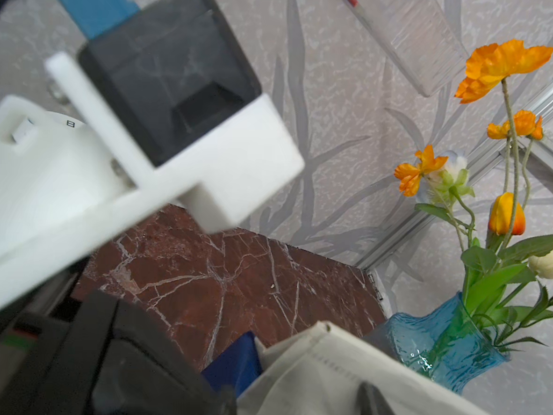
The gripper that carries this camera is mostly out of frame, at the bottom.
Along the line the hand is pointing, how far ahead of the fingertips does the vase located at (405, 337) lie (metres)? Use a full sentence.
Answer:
In the pointing direction, the distance still to close between the jaws and the vase located at (405, 337) is 0.225m.
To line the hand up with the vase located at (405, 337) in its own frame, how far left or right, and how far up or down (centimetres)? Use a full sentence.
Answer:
The sideways and vertical offset from the gripper's axis to the vase located at (405, 337) is 13.2cm right and 20.9cm down.
